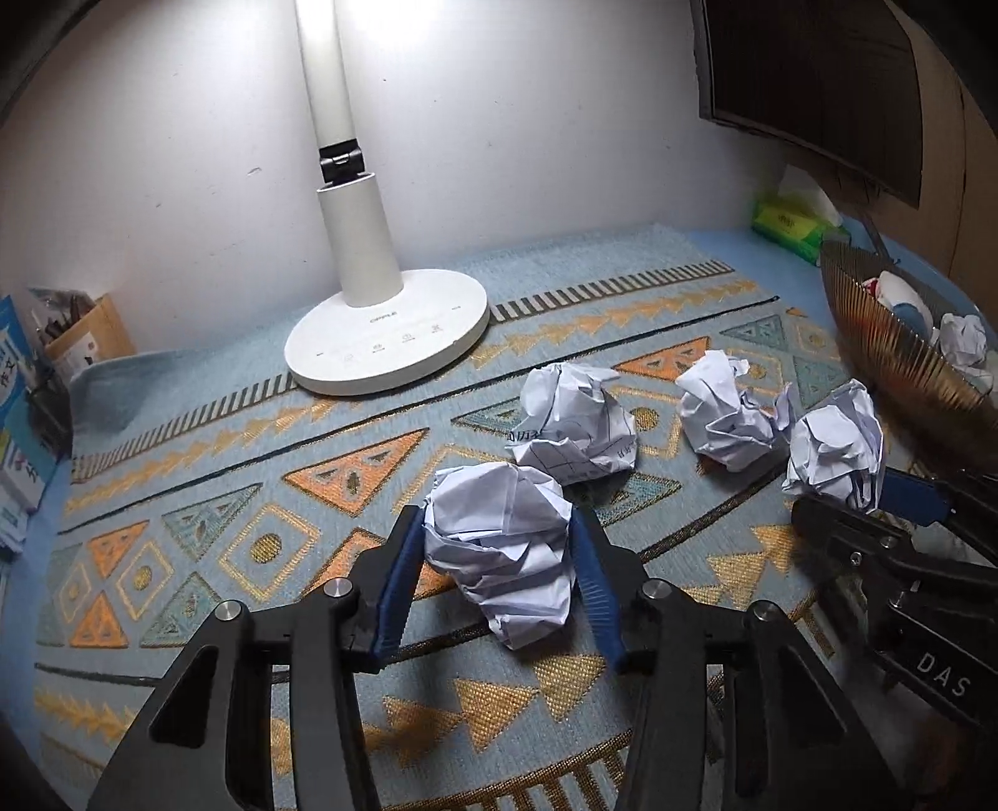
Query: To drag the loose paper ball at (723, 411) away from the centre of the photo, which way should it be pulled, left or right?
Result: right
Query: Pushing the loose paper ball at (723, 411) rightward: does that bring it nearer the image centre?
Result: no
